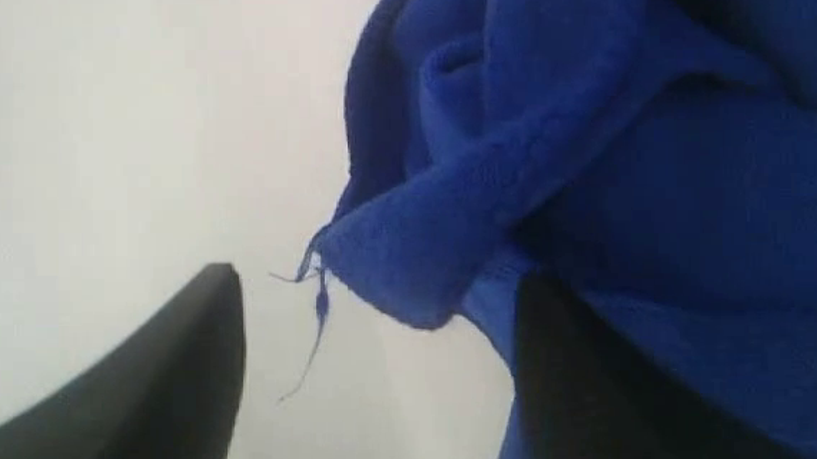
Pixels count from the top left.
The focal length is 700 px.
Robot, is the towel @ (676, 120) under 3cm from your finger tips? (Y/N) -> N
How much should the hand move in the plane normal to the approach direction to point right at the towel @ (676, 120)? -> 6.2cm right and 2.4cm up
